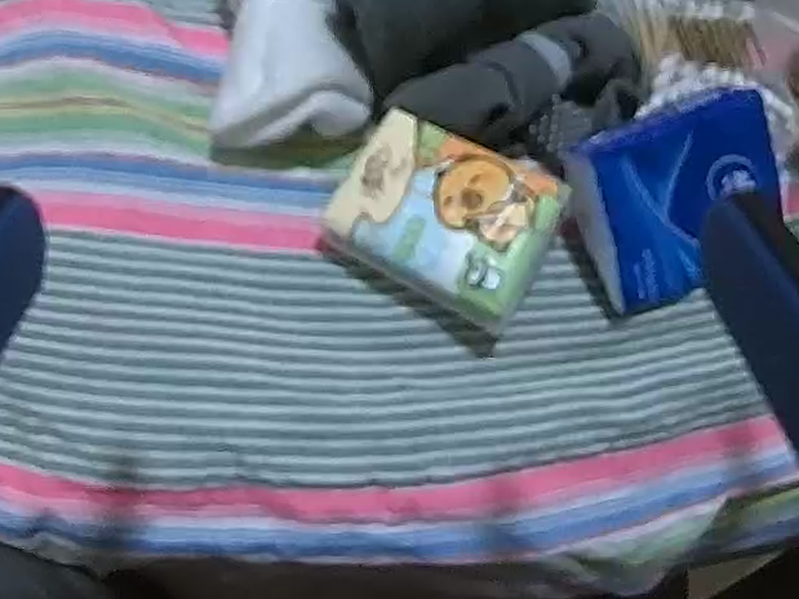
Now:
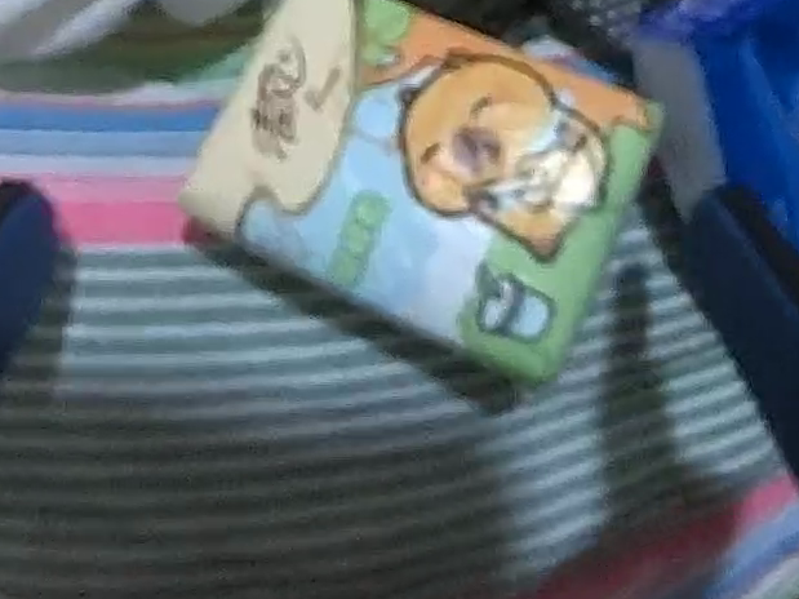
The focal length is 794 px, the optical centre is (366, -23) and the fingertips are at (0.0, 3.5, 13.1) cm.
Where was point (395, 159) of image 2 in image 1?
[431, 202]
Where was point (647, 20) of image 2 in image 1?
[576, 147]
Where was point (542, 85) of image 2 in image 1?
[507, 172]
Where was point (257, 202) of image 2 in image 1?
[362, 219]
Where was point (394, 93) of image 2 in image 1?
[433, 172]
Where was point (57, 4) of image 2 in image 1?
[259, 120]
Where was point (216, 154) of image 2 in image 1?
[341, 197]
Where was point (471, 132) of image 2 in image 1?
[469, 191]
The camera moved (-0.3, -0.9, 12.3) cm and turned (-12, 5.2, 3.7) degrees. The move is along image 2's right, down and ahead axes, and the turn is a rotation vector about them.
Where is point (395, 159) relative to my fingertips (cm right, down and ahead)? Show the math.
Match in image 1: (431, 202)
Lens distortion: too large to triangulate
Depth ≈ 11.1 cm
Right of the camera = (x − centre x) × depth / focal length = (395 − 366) × 11.1 / 794 = 0.4 cm
Down from the camera = (y − centre y) × depth / focal length = (159 − (-23)) × 11.1 / 794 = 2.5 cm
From the fingertips = (right, down, depth) − fingertips = (0.4, 2.5, 11.1) − (0.0, 3.5, 13.1) = (0.4, -1.0, -2.0) cm
Would closing now pinch that exact spot? maybe
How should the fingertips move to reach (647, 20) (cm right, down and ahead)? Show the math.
Match in image 1: (576, 147)
Lens distortion: small
Corrected for the turn = (576, 147) rotated by (12, -5.2, -3.7) degrees = (502, -34)
Shift in x = 502 − 647 = -145 px
Pixels from centre = 502 − 366 = 136 px
Depth = (focal length × move right − pixels from centre × move ahead) / shift = (794 × (-0.3) − 136 × 12.3) / (-145) = (-238.2 − 1672.8) / (-145) = -1911 / (-145) = 13.2 cm
Right of the camera ≈ 4.9 cm
Down from the camera ≈ 0.7 cm
From the fingertips = (right, down, depth) − fingertips = (4.9, 0.7, 13.2) − (0.0, 3.5, 13.1) = (4.9, -2.8, 0.1) cm
Would closing now pinch that exact spot? no
